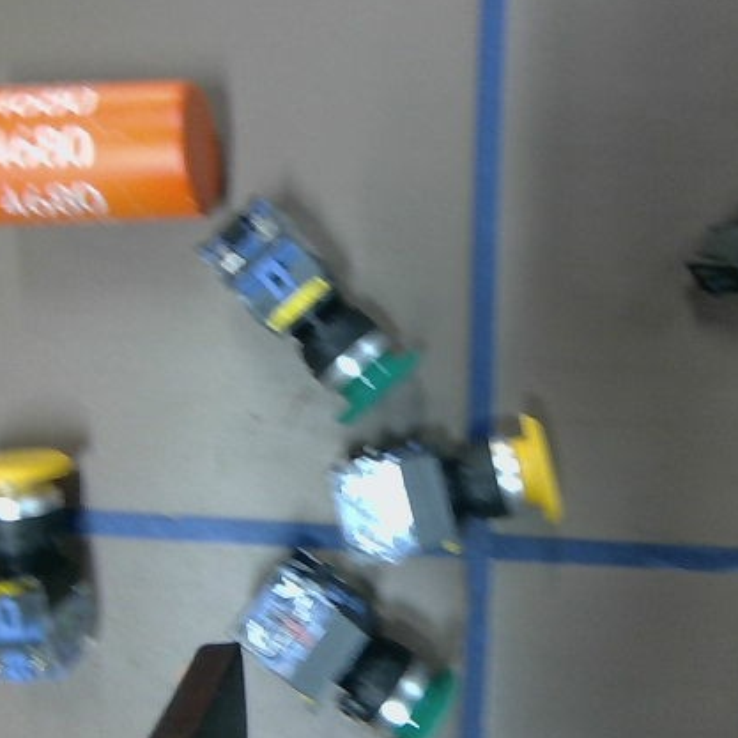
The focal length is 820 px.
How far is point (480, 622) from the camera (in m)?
0.315
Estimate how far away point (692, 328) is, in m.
0.307
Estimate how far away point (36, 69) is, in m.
0.303
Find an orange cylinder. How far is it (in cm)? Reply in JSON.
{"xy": [78, 151], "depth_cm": 26.8}
